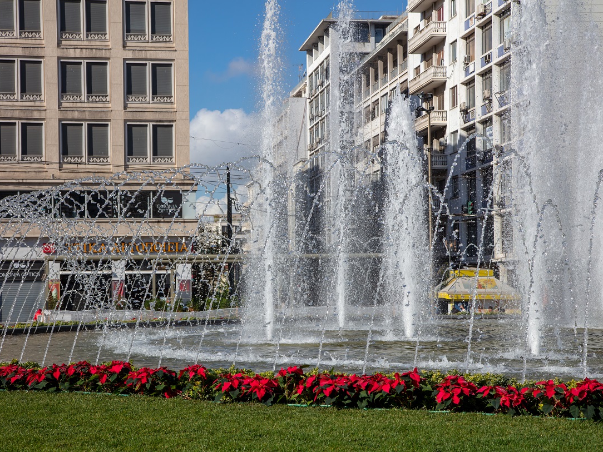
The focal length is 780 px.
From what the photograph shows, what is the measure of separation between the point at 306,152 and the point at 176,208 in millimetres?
41345

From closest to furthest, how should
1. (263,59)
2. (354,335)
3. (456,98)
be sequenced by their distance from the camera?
(354,335)
(263,59)
(456,98)

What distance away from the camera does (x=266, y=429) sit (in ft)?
23.6

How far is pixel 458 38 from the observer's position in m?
47.9

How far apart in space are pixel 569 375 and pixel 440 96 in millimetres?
42911

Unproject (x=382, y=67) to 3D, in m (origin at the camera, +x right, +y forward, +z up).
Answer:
(6.27, 59.81, 12.19)

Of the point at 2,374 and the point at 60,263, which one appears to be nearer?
the point at 2,374

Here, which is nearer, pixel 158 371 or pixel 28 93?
pixel 158 371

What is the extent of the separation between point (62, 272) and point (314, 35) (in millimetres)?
41408

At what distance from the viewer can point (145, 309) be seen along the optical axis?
2739 centimetres

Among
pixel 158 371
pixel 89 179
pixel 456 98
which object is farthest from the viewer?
pixel 456 98

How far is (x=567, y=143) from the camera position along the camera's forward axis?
1062 inches

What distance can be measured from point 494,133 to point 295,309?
2366 cm

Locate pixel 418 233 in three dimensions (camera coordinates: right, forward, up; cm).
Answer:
(403, 2692, -25)

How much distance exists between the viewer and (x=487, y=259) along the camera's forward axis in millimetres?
47132

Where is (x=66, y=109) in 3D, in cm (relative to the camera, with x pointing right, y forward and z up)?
(-1097, 3640, 543)

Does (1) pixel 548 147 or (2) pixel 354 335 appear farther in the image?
(1) pixel 548 147

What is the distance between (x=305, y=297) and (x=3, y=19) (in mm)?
20701

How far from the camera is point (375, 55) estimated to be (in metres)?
60.0

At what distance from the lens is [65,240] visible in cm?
3130

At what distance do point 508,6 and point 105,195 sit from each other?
23.3m

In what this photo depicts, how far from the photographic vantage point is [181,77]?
36873 millimetres

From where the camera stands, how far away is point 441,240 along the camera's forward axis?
52734 millimetres
